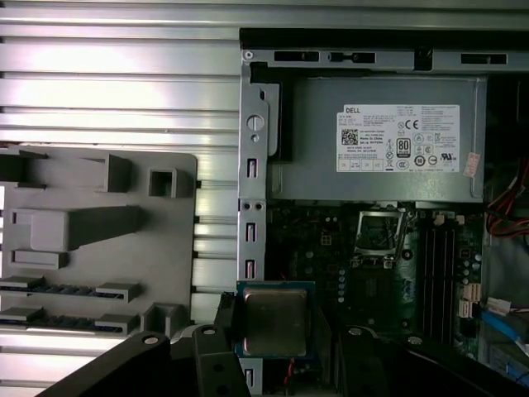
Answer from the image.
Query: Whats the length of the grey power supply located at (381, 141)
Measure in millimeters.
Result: 122 millimeters
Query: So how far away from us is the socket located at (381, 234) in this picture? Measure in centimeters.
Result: 35.0 centimeters
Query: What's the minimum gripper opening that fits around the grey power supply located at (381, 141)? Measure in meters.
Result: 0.077 meters
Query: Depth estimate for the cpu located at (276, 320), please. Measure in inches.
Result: 6.1 inches
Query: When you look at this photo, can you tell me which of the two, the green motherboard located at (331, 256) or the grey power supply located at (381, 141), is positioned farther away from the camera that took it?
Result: The green motherboard
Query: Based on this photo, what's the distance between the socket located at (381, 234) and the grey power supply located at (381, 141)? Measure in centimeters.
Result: 16.8 centimeters
